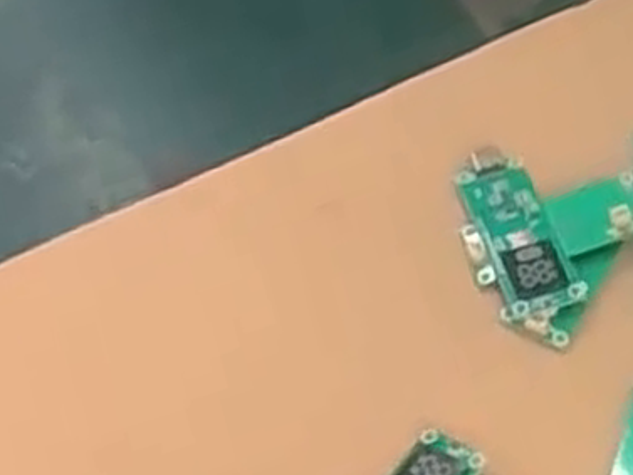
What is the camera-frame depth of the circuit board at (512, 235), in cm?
34.6
